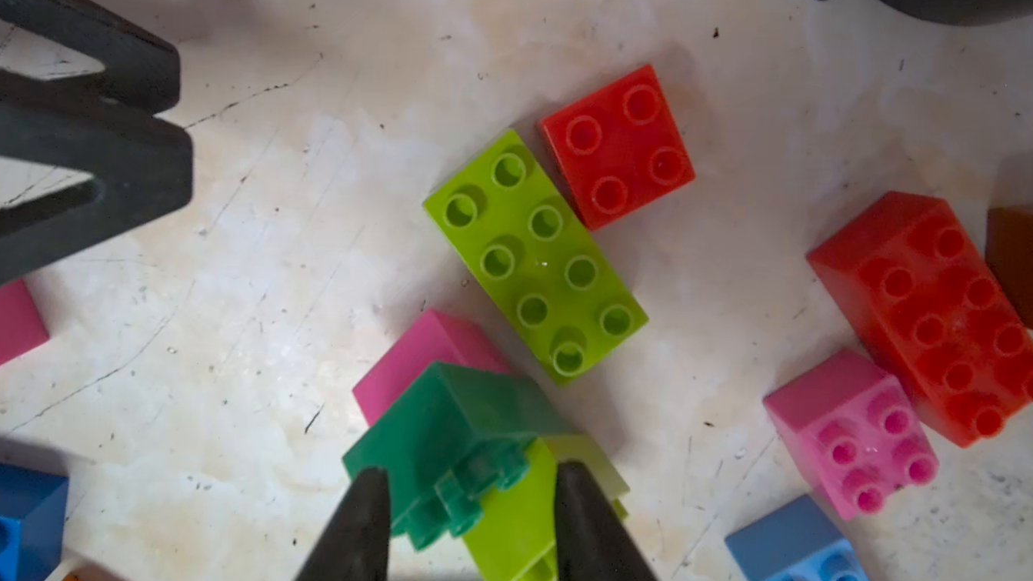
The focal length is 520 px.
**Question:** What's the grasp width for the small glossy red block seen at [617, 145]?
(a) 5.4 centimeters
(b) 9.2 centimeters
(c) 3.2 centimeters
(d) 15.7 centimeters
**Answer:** (c)

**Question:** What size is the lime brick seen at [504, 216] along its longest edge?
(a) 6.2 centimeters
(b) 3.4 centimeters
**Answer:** (a)

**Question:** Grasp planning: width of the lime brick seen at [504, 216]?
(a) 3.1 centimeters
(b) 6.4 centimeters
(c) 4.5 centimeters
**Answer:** (a)

